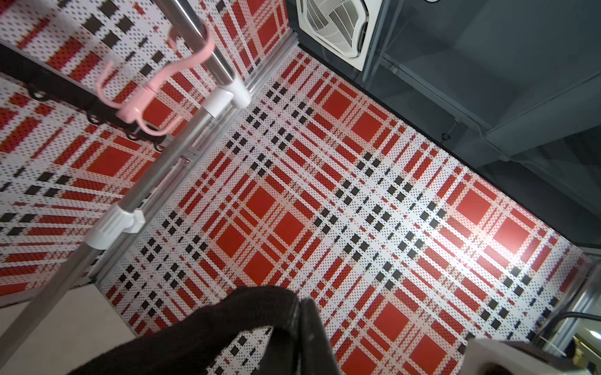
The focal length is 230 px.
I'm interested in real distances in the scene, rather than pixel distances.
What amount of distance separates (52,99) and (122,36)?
0.149 metres

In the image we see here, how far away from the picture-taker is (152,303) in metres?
0.710

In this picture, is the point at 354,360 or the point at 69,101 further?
the point at 354,360

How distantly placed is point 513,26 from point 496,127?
2.731ft

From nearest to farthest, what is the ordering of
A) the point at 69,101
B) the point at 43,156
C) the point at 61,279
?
1. the point at 61,279
2. the point at 69,101
3. the point at 43,156

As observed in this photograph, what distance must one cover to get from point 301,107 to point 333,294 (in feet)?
1.748

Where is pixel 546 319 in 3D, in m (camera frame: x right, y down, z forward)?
(0.624, 0.315, 0.608)

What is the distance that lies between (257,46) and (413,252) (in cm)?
70.9

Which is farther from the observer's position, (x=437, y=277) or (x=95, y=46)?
(x=437, y=277)

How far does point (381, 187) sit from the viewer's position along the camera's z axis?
2.241 ft

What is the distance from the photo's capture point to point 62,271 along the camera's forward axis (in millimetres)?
267

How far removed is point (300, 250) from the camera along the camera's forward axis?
683 mm

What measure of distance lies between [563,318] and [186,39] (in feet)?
3.058

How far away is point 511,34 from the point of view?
82.38 inches

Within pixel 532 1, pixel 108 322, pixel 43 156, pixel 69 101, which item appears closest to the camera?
pixel 69 101

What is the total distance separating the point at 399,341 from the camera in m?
0.630

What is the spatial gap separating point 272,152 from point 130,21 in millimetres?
433

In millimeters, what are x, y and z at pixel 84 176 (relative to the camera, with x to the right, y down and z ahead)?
(-480, -23, 505)

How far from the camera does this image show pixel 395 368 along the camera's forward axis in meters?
0.623

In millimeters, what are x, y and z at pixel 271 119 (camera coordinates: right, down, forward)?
(-93, -205, 743)

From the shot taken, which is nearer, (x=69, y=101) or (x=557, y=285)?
(x=69, y=101)

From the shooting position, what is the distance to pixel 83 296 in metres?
0.615

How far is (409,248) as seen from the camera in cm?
65.5
